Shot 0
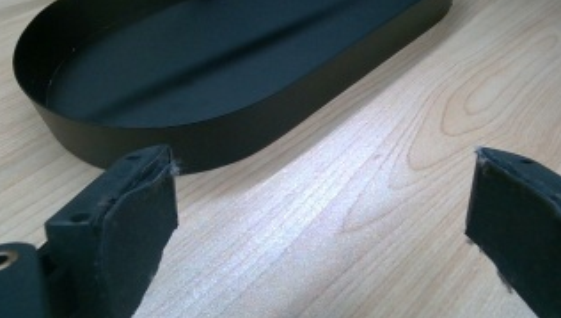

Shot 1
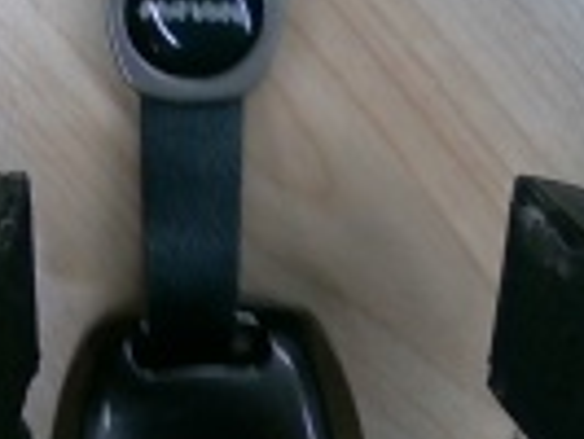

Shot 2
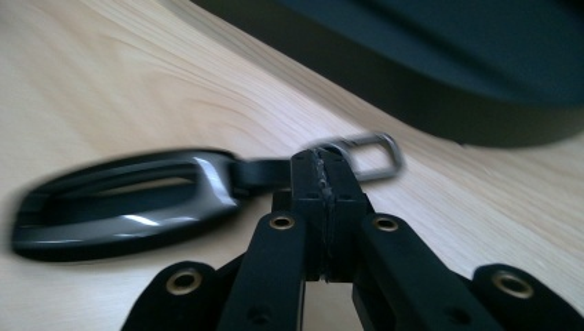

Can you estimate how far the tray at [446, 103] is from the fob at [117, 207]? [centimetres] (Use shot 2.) 13.0 cm
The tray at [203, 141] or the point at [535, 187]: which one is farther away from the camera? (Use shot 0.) the tray at [203, 141]
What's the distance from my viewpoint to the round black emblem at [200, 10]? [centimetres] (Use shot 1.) 10.6 cm
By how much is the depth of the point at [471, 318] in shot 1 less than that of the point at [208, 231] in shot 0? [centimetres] 2.4 cm
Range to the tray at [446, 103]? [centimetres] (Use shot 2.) 11.5 cm
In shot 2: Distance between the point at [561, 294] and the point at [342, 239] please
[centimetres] 8.6 cm
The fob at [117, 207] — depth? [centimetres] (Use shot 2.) 10.9 cm
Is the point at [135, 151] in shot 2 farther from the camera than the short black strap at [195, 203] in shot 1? yes
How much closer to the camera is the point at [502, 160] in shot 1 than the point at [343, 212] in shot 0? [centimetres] 3.4 cm
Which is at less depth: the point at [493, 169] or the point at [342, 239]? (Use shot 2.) the point at [342, 239]
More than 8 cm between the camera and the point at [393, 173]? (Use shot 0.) yes
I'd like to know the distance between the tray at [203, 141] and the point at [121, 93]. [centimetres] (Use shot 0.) 7.7 cm
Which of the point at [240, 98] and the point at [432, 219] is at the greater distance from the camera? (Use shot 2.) the point at [240, 98]
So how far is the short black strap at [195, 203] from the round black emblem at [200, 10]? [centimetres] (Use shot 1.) 2.2 cm
